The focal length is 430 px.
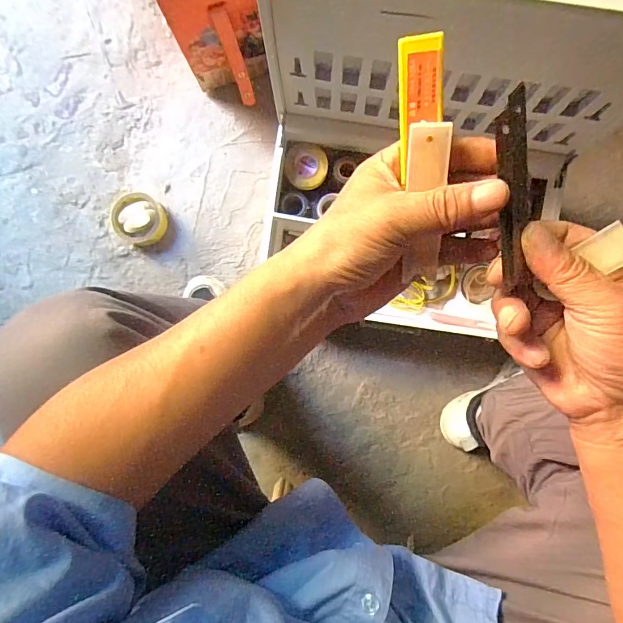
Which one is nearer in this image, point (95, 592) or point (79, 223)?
point (95, 592)

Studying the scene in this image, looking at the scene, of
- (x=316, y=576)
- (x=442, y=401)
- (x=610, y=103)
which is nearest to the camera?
(x=316, y=576)

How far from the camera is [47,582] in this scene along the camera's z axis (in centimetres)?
20.3

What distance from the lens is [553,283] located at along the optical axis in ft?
0.79

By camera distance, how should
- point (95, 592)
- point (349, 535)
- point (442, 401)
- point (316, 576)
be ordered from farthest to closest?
point (442, 401) > point (349, 535) > point (316, 576) > point (95, 592)

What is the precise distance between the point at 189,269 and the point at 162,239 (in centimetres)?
8.0

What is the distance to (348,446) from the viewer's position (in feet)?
2.70

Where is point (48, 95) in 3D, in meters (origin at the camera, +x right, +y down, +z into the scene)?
(-0.540, -0.443, 0.917)

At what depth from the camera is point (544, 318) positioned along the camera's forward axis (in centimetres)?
27.8

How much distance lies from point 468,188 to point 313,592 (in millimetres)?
335

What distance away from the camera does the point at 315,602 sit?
0.34 metres

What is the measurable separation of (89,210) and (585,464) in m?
0.96

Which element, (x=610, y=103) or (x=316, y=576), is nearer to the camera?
(x=316, y=576)

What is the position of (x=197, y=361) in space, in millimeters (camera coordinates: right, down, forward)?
(-68, 31, 259)

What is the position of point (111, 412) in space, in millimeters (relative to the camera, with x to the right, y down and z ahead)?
(-117, 60, 251)

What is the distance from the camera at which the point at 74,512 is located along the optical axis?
23.5 centimetres

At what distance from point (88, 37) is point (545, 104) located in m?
0.87

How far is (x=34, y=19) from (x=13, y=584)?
3.636ft

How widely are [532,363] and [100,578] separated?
271 mm

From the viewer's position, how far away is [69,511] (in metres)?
0.23

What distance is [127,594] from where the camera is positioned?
23.8 cm

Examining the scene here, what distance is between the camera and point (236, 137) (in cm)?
87.0

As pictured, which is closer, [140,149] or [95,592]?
[95,592]
